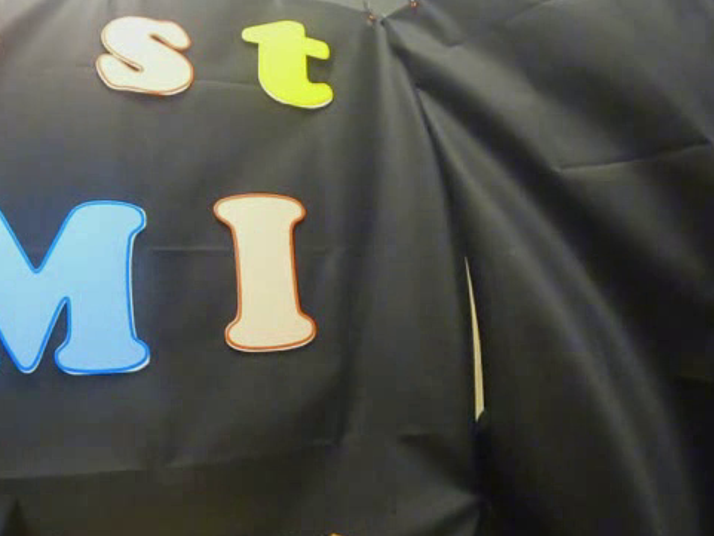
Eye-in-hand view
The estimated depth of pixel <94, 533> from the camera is 517 mm.
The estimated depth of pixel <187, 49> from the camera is 798 mm.
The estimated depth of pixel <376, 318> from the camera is 833 mm.
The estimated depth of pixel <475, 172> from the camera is 878 mm.
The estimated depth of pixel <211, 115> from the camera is 779 mm.
